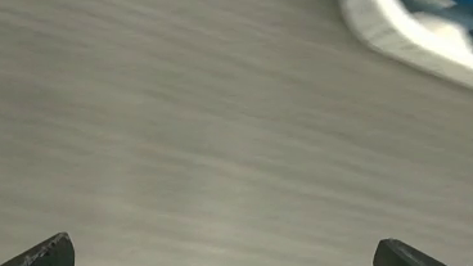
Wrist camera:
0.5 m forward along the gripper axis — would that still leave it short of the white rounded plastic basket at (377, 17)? Nope.
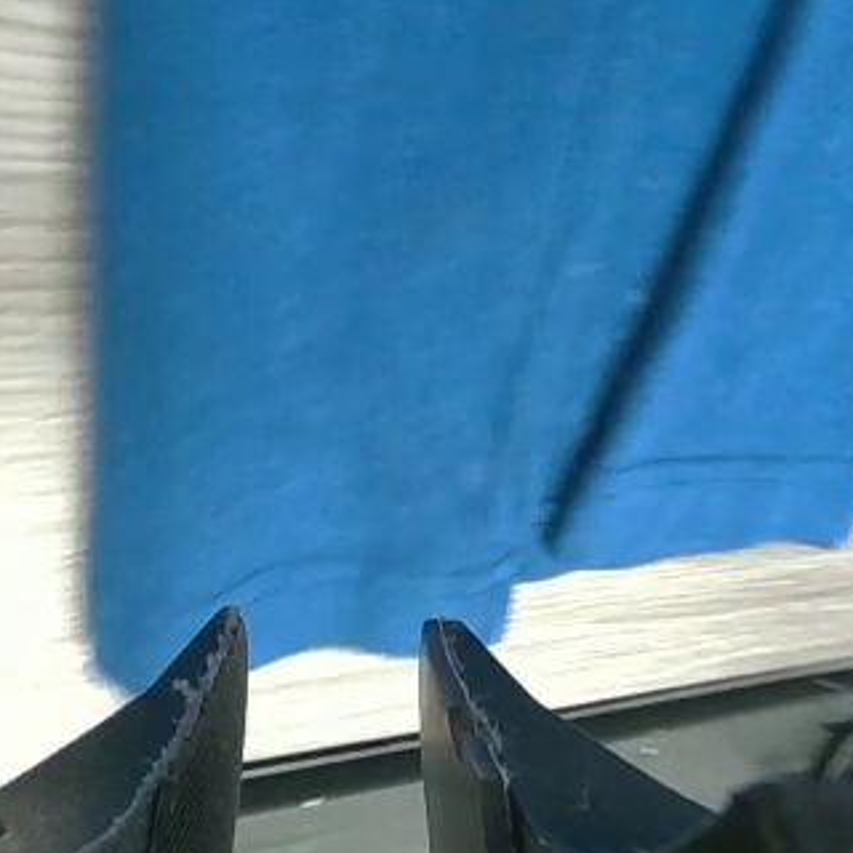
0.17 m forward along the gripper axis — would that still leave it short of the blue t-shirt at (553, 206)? Nope.
